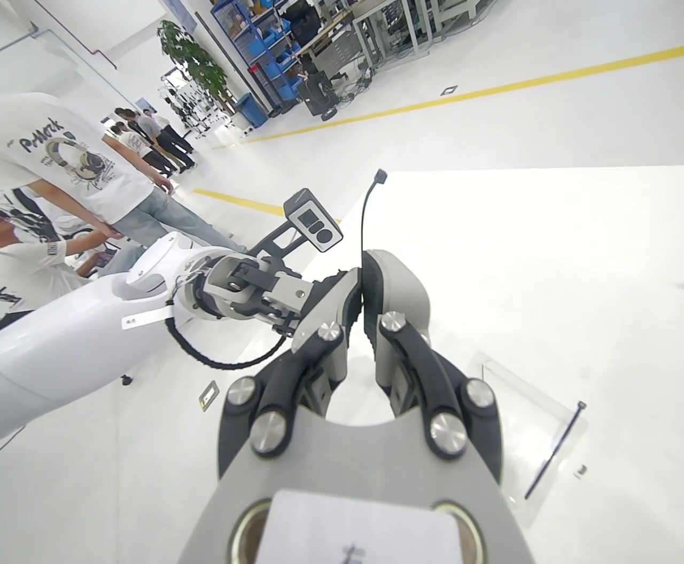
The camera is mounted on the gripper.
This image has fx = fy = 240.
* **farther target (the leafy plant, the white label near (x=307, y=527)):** The leafy plant.
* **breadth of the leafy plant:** 1.7 ft.
